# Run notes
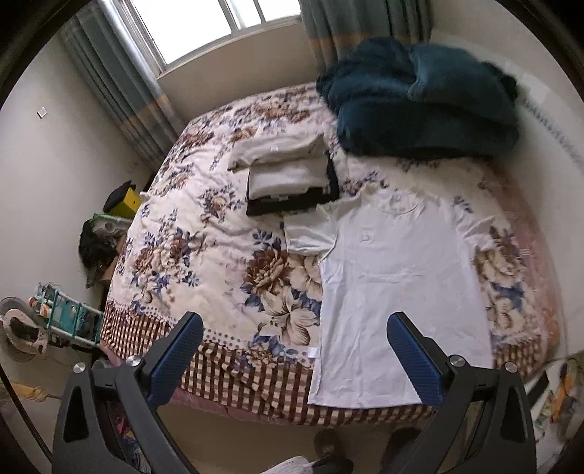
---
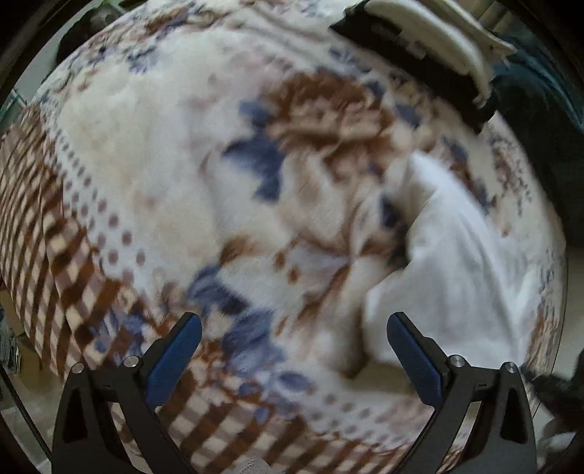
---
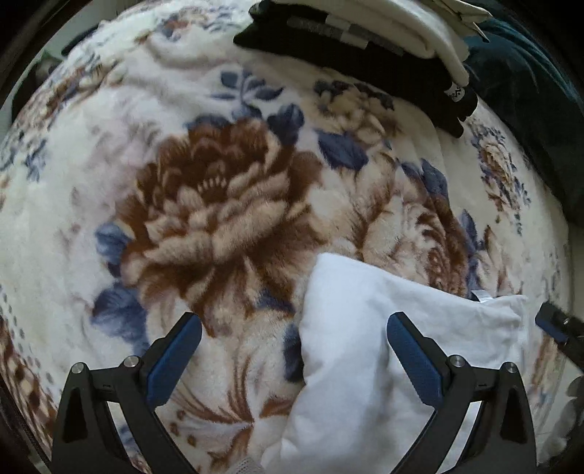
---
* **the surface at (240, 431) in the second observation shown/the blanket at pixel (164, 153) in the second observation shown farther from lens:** blanket at pixel (164, 153) in the second observation shown
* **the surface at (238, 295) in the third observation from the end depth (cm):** 70.0
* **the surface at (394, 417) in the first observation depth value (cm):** 40.8
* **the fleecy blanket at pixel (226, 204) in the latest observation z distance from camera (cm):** 14.2
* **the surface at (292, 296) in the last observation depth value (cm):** 13.7
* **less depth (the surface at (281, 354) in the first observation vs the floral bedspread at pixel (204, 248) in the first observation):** surface at (281, 354) in the first observation
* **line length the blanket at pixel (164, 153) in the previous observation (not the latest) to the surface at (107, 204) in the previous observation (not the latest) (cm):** 6.8
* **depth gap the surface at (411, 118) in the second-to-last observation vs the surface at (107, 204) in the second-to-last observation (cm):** 8.9
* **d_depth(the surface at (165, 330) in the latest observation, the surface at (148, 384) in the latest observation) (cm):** 6.0
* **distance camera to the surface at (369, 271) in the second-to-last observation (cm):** 16.5
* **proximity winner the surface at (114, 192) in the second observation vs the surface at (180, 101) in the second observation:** surface at (114, 192) in the second observation
